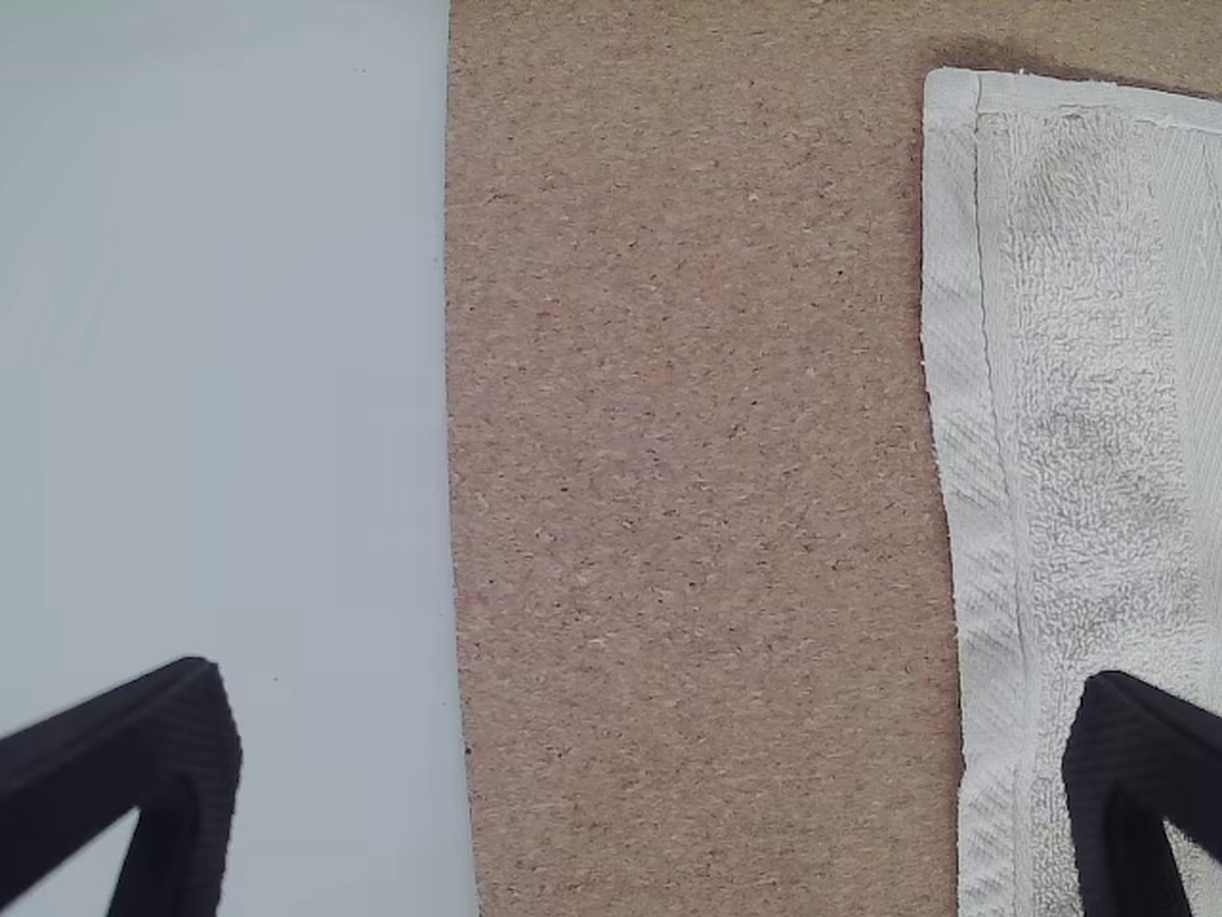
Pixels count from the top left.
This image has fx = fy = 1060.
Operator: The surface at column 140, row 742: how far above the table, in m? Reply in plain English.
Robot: Relative to the table, the height of the surface at column 140, row 742 is 0.138 m.
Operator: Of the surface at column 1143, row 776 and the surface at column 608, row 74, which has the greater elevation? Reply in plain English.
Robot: The one that's higher is the surface at column 1143, row 776.
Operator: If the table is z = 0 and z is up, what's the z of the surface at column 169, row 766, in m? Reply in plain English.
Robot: Measured up from the table, the surface at column 169, row 766 is at 0.133 m.
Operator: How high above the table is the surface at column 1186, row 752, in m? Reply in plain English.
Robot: Measured up from the table, the surface at column 1186, row 752 is at 0.139 m.
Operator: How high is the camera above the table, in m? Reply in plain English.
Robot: The camera is 0.214 m above the table.
